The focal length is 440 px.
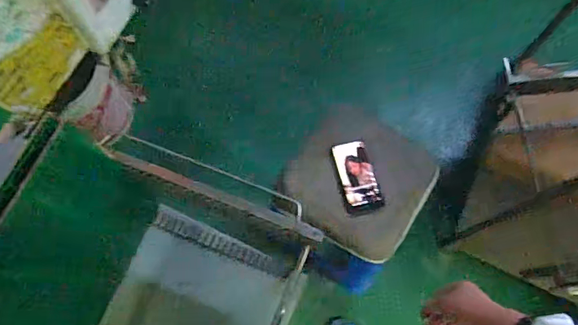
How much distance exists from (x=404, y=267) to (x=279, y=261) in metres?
0.691

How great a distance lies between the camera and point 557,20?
3.601ft

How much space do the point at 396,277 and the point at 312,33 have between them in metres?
0.821

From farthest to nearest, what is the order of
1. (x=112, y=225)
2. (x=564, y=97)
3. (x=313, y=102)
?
(x=564, y=97), (x=313, y=102), (x=112, y=225)

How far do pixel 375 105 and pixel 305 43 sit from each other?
0.706 ft

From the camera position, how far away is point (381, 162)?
975mm

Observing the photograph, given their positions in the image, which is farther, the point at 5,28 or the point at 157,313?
the point at 157,313

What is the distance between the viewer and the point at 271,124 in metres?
1.040

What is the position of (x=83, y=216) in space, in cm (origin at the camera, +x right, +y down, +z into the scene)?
(-39.2, 10.3, 83.5)

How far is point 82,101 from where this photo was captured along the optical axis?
115.7cm

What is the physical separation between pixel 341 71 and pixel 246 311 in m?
0.558

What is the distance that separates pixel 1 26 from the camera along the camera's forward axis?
0.491 m

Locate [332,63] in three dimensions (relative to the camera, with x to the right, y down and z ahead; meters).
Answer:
(0.098, -0.225, 0.991)

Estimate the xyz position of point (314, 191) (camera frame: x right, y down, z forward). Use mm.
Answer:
(58, 66, 989)

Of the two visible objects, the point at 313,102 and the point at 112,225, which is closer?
the point at 112,225

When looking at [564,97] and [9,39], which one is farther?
[564,97]

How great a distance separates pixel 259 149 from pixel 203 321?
40.3cm

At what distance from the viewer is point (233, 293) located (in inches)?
33.87

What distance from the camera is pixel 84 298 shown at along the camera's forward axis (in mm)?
828

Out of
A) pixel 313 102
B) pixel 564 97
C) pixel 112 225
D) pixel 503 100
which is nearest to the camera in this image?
pixel 112 225

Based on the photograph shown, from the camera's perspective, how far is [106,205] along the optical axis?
84.9 centimetres

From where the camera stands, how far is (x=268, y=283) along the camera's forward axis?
847 mm

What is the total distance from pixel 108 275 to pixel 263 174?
0.397 meters
